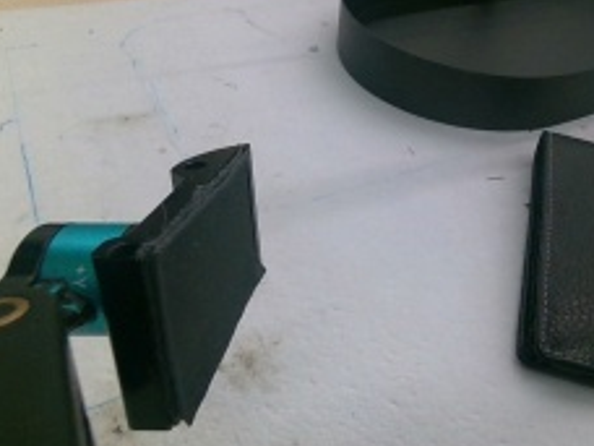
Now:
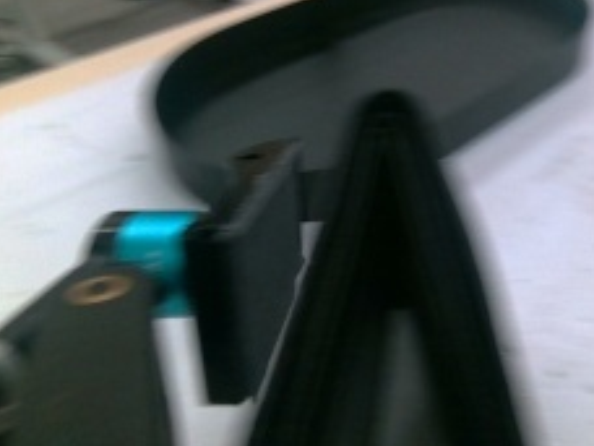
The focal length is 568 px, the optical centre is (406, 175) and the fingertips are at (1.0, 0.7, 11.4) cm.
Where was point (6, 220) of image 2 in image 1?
[201, 70]
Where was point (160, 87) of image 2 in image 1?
out of view
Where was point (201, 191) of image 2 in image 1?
[370, 88]
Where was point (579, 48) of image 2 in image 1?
out of view
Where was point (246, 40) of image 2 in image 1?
out of view
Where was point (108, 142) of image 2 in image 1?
[283, 32]
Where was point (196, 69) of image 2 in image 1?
out of view
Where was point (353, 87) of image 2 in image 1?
[503, 35]
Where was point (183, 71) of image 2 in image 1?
out of view
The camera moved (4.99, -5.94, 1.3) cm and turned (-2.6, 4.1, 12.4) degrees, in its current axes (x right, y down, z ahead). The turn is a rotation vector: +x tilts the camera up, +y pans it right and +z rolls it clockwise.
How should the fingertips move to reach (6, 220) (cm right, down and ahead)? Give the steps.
Match in image 1: (201, 70)
Lens distortion: small
Corrected for the turn = (201, 70) rotated by (2.6, -4.1, -12.4) degrees = (131, 93)
Parallax in y = 93 - 220 = -127 px
Pixels from centre = 93 - 175 = -82 px
Depth = (focal length × move down - pixels from centre × move ahead) / parallax = (568 × (-5.94) - (-82) × 1.3) / (-127) = (-3373.92 - (-106.6)) / (-127) = -3267.32 / (-127) = 25.7 cm
Right of the camera ≈ -18.3 cm
Down from the camera ≈ 2.1 cm
From the fingertips = (right, down, depth) - fingertips = (-18.3, 2.1, 25.7) - (1.0, 0.7, 11.4) = (-19.3, 1.4, 14.3) cm
Between the fingers? no
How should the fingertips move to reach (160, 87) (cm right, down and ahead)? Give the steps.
Match in image 1: out of view, so can't triangulate
Depth by eye ≈ 29.6 cm
Right of the camera = (x - centre x) × depth / focal length = (160 - 406) × 29.6 / 568 = -12.8 cm
Down from the camera = (y - centre y) × depth / focal length = (87 - 175) × 29.6 / 568 = -4.6 cm
From the fingertips = (right, down, depth) - fingertips = (-12.8, -4.6, 29.6) - (1.0, 0.7, 11.4) = (-13.8, -5.3, 18.2) cm
Between the fingers? no
